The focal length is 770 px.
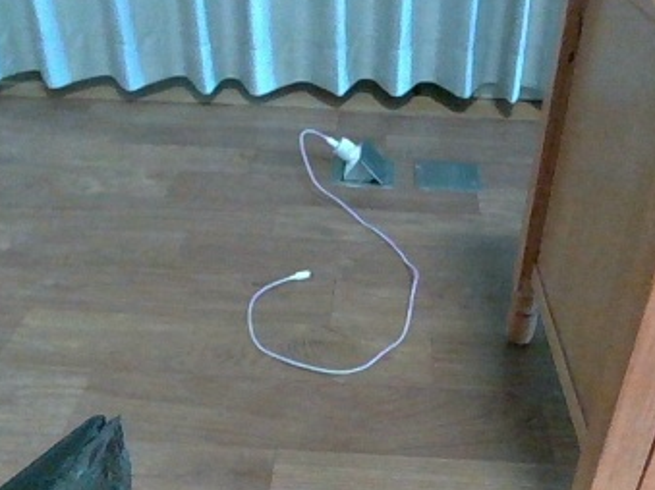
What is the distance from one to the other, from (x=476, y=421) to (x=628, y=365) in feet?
1.233

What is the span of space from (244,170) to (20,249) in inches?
17.50

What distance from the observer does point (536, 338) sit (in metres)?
1.020

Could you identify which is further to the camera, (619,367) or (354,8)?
(354,8)

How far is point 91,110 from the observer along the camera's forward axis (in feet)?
5.752

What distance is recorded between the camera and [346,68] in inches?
70.65

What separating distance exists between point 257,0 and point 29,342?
0.963m

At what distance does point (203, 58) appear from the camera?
1757mm

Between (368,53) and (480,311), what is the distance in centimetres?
90.2

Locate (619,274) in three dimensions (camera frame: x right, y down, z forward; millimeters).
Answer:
(221, 23, 574)

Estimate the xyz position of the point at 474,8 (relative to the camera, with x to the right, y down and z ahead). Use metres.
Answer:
(0.319, -0.511, 1.692)

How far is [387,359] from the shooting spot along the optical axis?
3.236 ft

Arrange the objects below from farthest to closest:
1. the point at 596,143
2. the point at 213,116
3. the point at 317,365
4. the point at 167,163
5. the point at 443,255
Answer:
the point at 213,116
the point at 167,163
the point at 443,255
the point at 317,365
the point at 596,143

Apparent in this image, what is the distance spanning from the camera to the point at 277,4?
68.12 inches

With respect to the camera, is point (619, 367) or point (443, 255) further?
point (443, 255)

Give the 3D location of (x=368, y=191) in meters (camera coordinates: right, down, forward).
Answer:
(0.075, -0.095, 1.413)

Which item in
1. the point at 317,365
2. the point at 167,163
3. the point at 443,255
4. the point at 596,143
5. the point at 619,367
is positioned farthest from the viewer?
the point at 167,163

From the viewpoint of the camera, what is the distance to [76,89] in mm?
1862

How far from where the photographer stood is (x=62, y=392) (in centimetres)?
93.3

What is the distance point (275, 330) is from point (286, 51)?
3.077 ft

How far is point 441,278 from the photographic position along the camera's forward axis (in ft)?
3.788

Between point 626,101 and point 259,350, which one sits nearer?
point 626,101

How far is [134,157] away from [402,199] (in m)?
0.541
